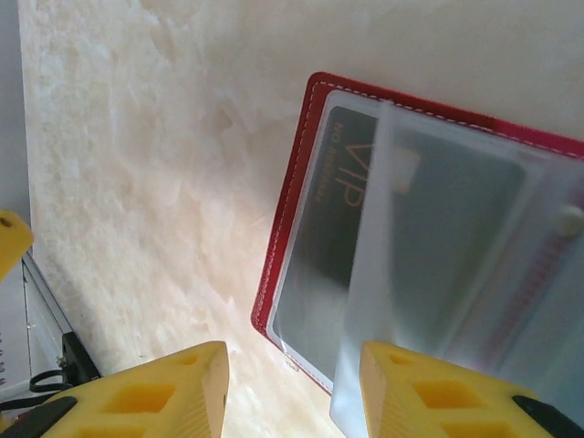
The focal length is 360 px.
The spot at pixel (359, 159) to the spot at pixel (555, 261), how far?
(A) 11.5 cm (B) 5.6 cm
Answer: (B) 5.6 cm
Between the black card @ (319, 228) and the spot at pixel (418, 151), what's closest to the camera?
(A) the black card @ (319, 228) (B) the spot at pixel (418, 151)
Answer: (B) the spot at pixel (418, 151)
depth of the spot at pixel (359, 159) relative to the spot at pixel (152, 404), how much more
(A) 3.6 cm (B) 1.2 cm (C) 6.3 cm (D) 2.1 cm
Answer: (A) 3.6 cm
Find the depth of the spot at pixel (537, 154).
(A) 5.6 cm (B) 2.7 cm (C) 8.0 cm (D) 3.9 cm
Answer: (C) 8.0 cm
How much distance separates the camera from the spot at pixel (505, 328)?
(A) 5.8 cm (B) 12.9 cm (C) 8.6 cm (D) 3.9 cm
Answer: (C) 8.6 cm
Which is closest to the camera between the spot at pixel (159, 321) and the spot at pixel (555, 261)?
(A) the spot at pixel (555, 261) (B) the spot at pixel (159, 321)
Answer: (A) the spot at pixel (555, 261)
